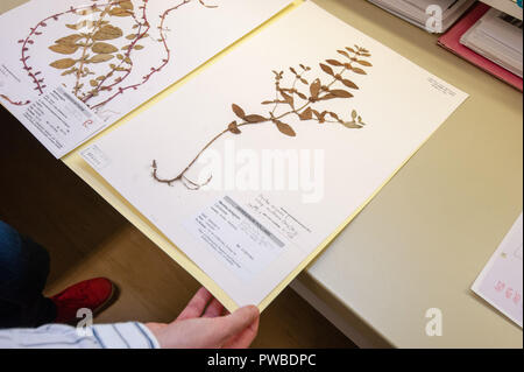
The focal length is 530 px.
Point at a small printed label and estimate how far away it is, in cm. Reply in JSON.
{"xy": [236, 238], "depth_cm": 64.0}
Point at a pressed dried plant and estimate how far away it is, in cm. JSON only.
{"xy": [294, 104], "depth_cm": 73.7}
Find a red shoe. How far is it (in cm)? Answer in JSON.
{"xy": [83, 299], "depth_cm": 112.0}
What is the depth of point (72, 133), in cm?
70.9
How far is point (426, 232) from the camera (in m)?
0.643
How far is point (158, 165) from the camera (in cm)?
68.4
